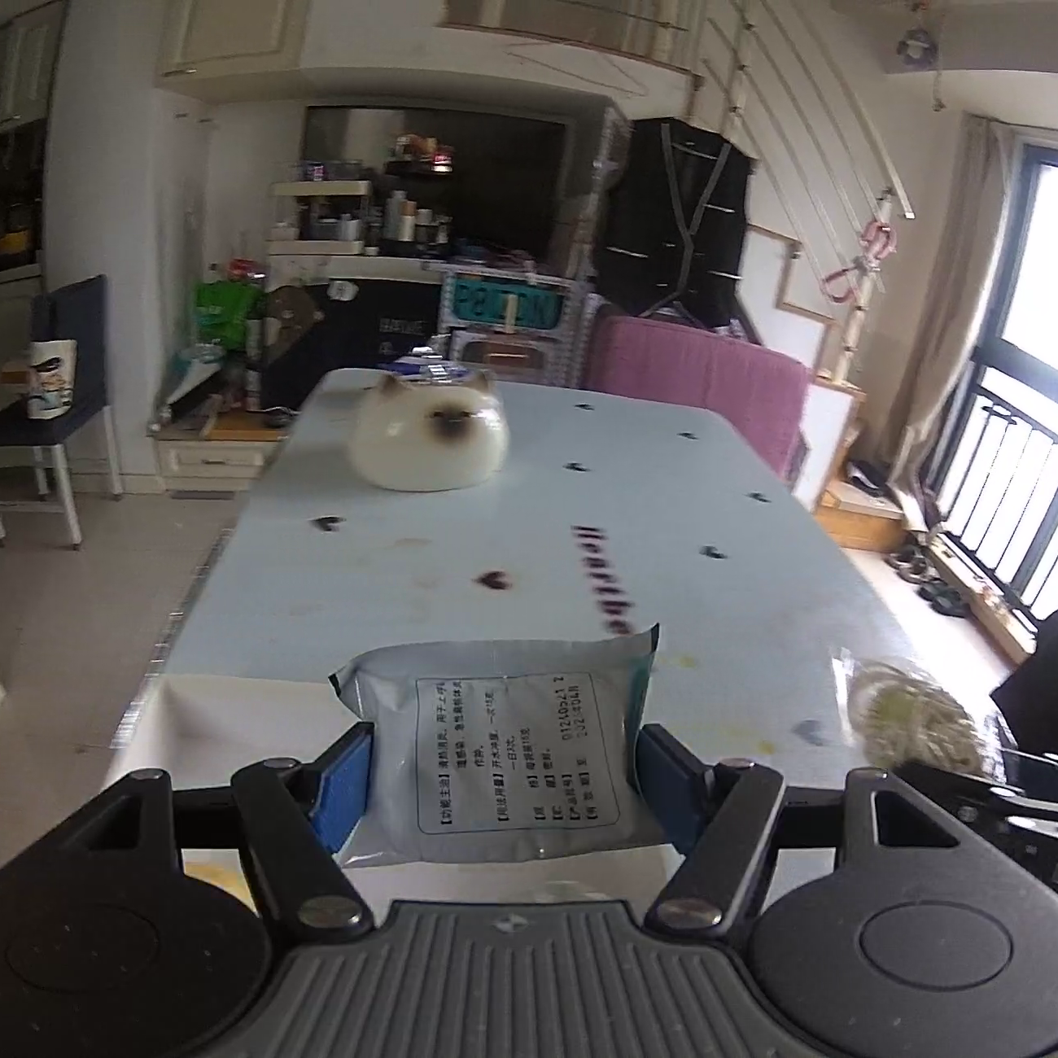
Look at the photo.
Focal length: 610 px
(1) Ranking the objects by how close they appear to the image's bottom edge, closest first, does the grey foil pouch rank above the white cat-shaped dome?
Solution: Yes.
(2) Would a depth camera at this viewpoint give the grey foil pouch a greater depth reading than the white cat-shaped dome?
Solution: No.
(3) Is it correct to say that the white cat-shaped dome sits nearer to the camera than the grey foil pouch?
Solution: No.
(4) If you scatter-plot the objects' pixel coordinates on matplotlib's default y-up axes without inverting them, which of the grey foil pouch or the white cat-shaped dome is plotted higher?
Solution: The grey foil pouch.
